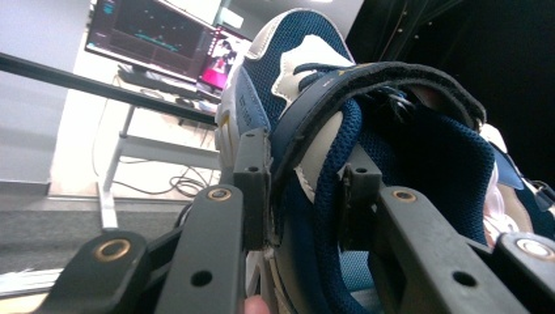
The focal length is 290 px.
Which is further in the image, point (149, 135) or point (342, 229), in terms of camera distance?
point (149, 135)

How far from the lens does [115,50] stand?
1.348 m

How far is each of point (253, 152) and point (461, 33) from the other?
1616mm

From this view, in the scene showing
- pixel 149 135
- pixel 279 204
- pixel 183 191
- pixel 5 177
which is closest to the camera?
pixel 279 204

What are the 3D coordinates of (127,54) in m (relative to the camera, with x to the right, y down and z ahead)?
(-0.739, -0.507, 1.393)

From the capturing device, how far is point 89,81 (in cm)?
85.8

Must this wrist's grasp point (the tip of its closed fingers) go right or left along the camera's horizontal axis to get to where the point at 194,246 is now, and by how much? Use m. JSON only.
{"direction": "left", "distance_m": 0.022}

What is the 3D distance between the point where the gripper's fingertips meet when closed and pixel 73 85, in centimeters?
97.6

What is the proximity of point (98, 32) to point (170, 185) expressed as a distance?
112.4 centimetres

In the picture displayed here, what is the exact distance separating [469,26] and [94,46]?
1715mm

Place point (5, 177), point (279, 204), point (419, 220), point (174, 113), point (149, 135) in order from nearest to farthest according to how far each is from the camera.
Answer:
point (419, 220) → point (279, 204) → point (174, 113) → point (5, 177) → point (149, 135)

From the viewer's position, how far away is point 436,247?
57 mm

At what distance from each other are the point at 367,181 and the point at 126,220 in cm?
174.3

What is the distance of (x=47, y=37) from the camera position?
3.816 ft

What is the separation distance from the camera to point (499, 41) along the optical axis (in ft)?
3.984

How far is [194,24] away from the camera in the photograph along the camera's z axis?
60.65 inches

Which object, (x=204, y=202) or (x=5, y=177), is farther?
(x=5, y=177)

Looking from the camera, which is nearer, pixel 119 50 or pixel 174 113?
pixel 174 113

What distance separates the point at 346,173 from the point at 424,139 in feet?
0.158

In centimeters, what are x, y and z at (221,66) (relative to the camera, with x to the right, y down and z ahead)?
(-34.6, -56.7, 176.7)

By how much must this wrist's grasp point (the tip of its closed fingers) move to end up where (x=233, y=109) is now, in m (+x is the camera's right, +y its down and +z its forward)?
(-0.027, -0.020, 0.037)

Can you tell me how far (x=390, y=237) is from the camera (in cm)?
6.6

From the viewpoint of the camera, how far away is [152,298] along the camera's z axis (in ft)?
0.198

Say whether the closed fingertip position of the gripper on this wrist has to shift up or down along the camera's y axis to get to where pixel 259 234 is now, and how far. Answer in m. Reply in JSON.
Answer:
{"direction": "down", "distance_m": 0.027}

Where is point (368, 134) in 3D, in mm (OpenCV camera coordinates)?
(43, -11, 133)

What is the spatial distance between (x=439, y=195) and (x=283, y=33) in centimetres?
11.9

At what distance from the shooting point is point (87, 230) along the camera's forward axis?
54.41 inches
